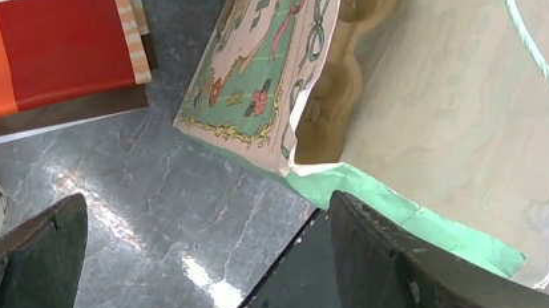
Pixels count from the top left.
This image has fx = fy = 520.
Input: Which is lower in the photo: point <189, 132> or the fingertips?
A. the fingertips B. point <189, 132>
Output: A. the fingertips
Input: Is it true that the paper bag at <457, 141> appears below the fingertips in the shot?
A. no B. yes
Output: A. no
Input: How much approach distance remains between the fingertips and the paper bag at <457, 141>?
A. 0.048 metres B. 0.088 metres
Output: B. 0.088 metres
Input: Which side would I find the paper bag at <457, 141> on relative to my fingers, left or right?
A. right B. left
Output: A. right
